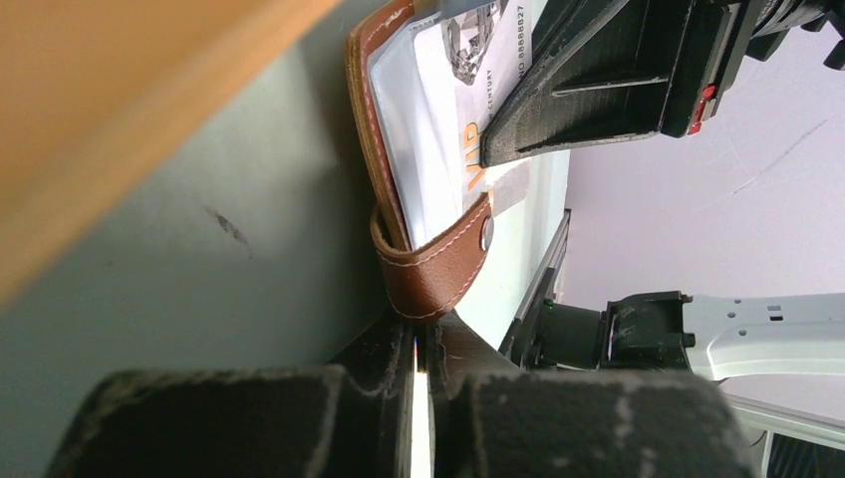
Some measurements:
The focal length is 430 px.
Along the camera's viewing axis, the card holder at (x=432, y=271) is ten centimetres out.
